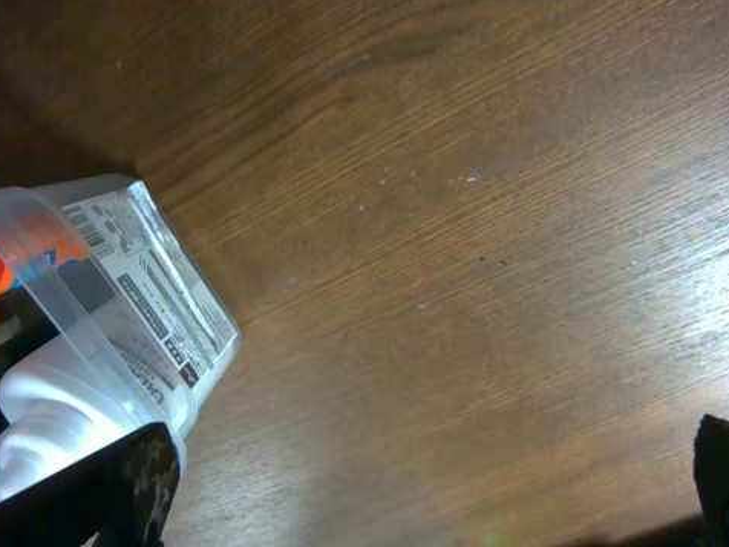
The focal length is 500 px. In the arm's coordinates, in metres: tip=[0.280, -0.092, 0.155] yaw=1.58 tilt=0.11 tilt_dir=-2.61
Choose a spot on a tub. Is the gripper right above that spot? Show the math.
Tub: at (72, 314)
Spot straight below the gripper: (436, 229)
Gap right in the picture ≈ -0.123 m
Gap up in the picture ≈ -0.008 m
Picture right, in the arm's axes = (cos(yaw), sin(yaw)) = (cos(1.58), sin(1.58)) = (-0.009, 1.000)
Picture up, in the arm's axes = (-sin(yaw), cos(yaw)) = (-1.000, -0.009)
Move = gap right × picture right + gap up × picture up = -0.123 × (-0.009, 1.000) + (-0.008) × (-1.000, -0.009) = (0.009, -0.123) m
Goal = tip + move = (0.280, -0.092) + (0.009, -0.123) = (0.289, -0.215) m
Distance to move = √(0.009² + (-0.123)²) = 0.123 m
Lined up (within 0.02 m)? 0.123 ≥ 0.02, so no
